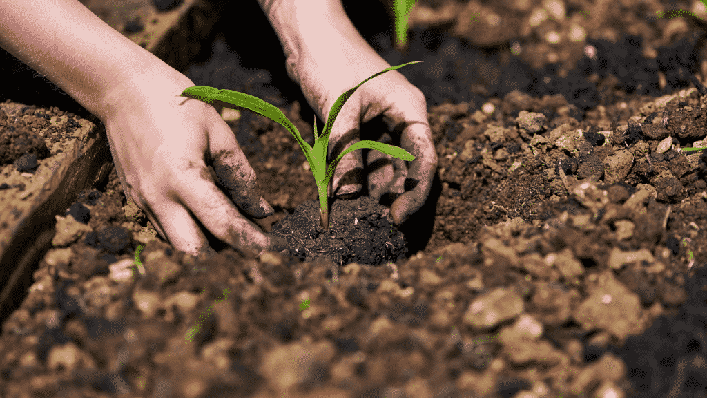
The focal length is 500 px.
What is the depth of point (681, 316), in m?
0.23
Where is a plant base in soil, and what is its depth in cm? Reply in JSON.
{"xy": [344, 233], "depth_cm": 33.8}
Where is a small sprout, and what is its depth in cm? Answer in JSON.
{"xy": [306, 148], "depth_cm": 31.9}
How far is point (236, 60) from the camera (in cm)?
48.1
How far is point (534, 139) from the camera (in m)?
0.37
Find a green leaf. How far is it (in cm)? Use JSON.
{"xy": [249, 106], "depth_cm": 31.1}
